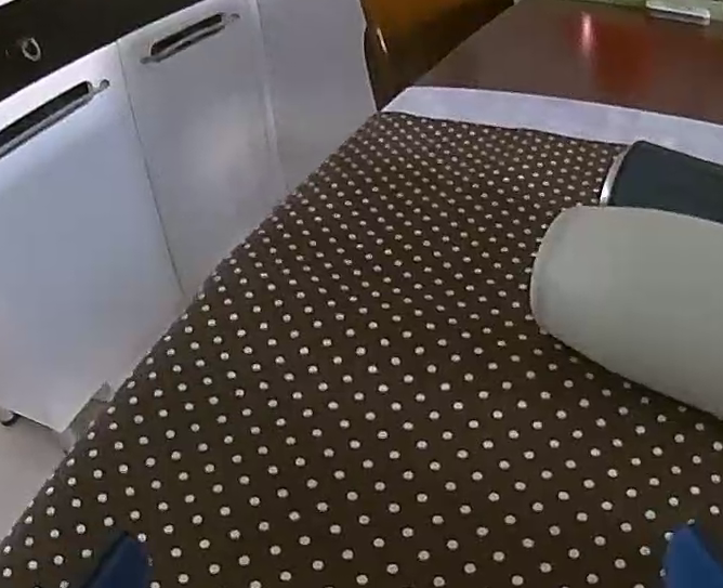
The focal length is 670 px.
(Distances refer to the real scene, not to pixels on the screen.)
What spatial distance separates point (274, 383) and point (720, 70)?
2.104ft

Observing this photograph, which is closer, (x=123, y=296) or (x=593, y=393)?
(x=593, y=393)

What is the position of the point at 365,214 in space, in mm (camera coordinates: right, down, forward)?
(2, -50, 421)

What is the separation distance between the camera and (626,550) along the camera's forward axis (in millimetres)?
217

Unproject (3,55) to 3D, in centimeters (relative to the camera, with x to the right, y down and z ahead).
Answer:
(-58.2, -39.5, 92.2)

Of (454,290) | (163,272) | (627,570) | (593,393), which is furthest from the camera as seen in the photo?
(163,272)

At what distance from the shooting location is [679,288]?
0.240 metres

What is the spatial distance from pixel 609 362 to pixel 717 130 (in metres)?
0.355

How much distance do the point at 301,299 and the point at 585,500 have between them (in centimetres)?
18.2

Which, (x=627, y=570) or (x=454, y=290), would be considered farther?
(x=454, y=290)

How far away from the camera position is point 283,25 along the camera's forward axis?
154.3cm

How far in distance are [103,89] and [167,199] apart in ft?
1.054

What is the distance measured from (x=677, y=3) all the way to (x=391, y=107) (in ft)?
2.052

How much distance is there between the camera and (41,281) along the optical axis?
1120 mm

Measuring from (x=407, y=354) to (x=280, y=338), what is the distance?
6.5 cm

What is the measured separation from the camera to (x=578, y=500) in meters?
0.238

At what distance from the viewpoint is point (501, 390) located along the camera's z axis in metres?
0.288

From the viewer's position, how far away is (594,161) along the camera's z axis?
18.33 inches

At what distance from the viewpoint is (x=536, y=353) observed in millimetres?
305

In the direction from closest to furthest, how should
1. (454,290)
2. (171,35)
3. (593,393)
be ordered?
(593,393) → (454,290) → (171,35)

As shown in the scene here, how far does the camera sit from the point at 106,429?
0.287 meters

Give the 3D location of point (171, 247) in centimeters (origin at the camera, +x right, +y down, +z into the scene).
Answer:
(-42.5, -10.8, 145.0)

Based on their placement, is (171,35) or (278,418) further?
(171,35)
